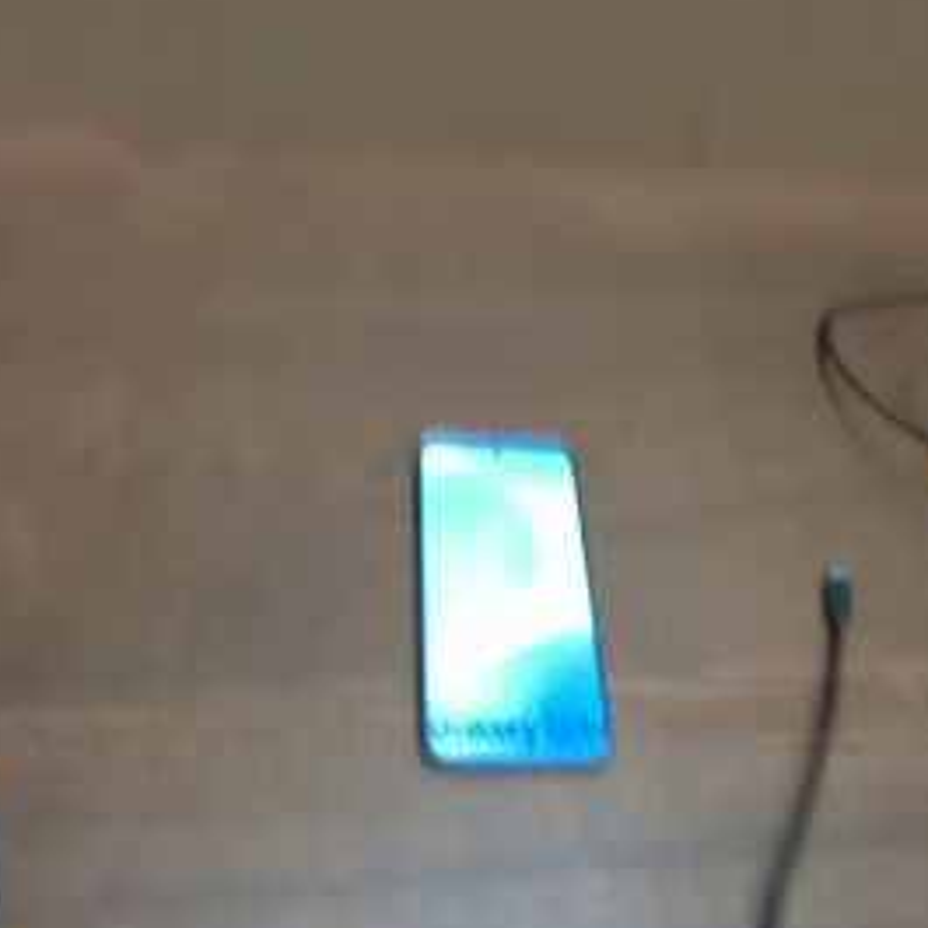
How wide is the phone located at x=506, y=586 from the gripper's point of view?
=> Roughly 7.4 cm
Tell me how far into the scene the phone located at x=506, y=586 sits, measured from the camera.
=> Roughly 48.7 cm
